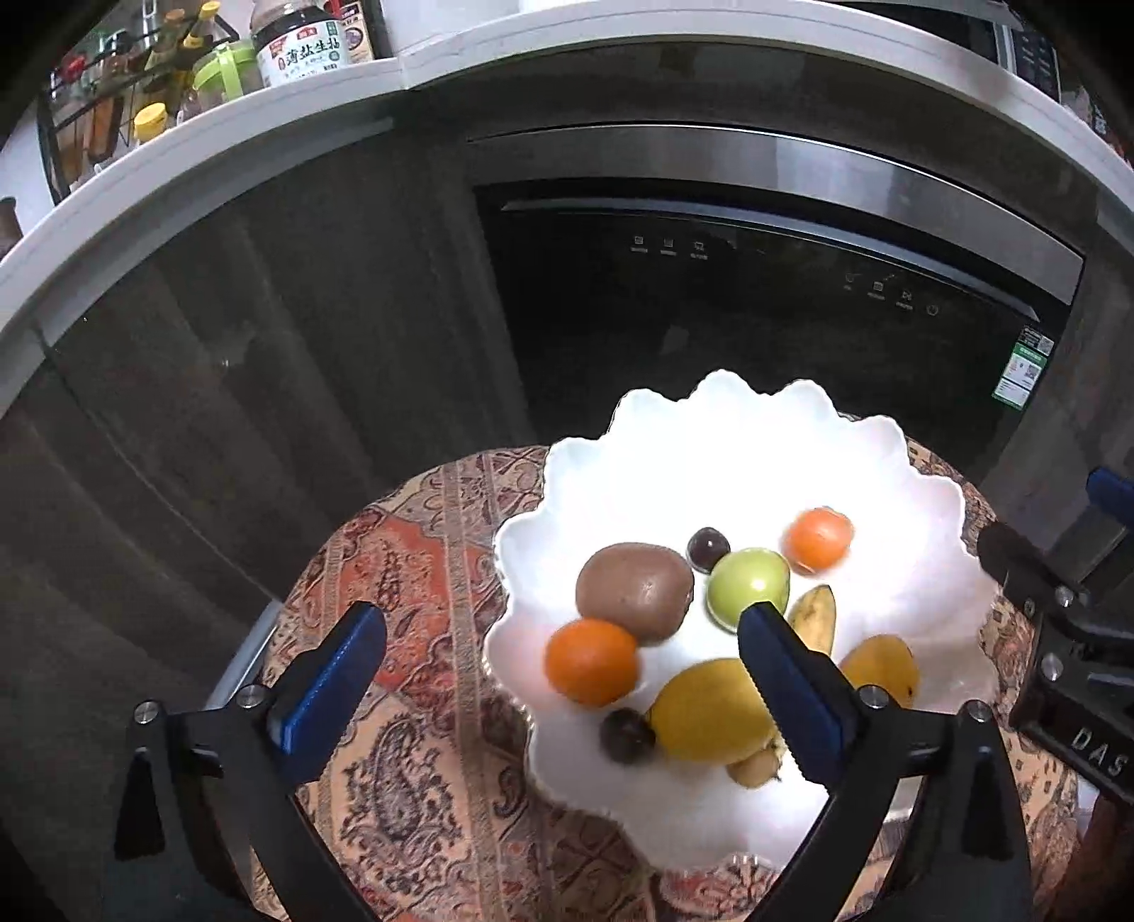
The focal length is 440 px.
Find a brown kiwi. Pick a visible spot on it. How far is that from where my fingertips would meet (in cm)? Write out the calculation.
Where the fingertips would meet: at (561, 595), depth ≈ 13.1 cm
Brown kiwi: at (633, 591), depth ≈ 20.7 cm
Forward = object depth − fingertip depth = 20.7 − 13.1 = 7.6 cm
Right of the fingertips ≈ 3.5 cm
Down from the fingertips ≈ 1.9 cm
Total distance = √(forward² + right² + down²) = √(7.6² + 3.5² + 1.9²) = 8.6 cm
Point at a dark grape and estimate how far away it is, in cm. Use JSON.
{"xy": [626, 736], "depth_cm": 17.7}
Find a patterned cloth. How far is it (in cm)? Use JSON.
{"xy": [426, 568], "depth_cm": 29.6}
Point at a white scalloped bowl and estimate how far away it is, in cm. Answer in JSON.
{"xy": [915, 490], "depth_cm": 21.0}
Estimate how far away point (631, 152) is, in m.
0.283
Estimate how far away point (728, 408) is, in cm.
27.4
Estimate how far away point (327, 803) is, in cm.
18.8
